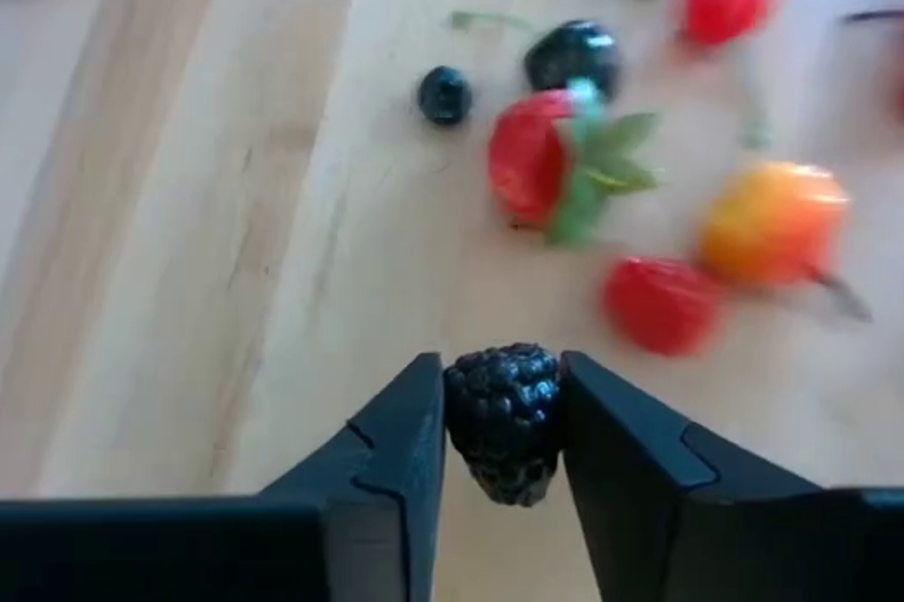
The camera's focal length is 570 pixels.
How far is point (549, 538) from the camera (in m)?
0.127
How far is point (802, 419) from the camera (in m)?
0.133
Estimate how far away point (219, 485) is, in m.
0.131
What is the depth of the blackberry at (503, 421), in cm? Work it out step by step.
True size ~ 2.7 cm
Endpoints: (503, 346), (503, 504)
Apparent size = 504 - 346 = 158 px
Distance from the camera = focal length * true size / apparent size = 570 * 2.7 / 158 = 9.7 cm
